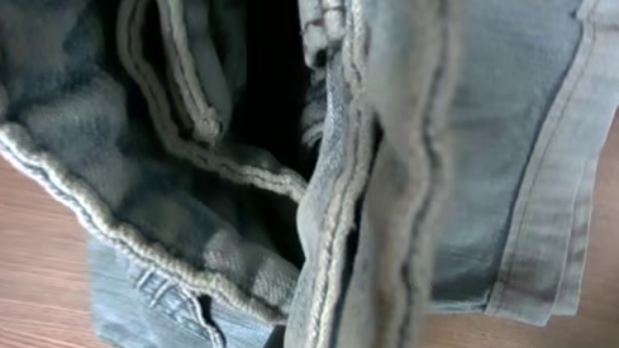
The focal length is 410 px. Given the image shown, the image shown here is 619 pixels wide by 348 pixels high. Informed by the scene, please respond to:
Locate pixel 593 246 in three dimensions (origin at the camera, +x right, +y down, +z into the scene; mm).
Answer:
(180, 46, 249)

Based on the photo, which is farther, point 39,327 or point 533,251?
point 39,327

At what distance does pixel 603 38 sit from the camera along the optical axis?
217 millimetres

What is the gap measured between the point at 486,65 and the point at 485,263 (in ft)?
0.40

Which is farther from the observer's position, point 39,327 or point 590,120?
point 39,327

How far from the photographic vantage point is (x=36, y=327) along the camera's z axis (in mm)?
280

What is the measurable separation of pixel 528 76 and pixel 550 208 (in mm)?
81

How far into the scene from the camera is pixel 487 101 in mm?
230

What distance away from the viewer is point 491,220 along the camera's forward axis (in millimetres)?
246

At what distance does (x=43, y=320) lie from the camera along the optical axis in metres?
0.28

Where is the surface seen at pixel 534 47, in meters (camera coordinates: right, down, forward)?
(0.124, -0.070, 0.221)

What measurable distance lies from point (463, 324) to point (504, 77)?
160mm

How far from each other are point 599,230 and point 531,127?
84mm

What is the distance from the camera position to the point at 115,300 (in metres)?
0.27

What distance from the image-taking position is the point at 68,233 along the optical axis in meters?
0.26

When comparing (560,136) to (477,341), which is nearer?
(560,136)

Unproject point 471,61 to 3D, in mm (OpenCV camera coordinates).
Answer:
(90, -62, 224)

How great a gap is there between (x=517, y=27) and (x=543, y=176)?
88 millimetres

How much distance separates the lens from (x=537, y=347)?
0.27 m

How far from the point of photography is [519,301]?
257 millimetres

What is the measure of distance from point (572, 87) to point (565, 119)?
18mm

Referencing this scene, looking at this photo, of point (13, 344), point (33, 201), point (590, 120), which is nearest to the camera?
point (590, 120)

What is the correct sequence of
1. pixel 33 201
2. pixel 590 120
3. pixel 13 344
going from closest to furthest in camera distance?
pixel 590 120 < pixel 33 201 < pixel 13 344
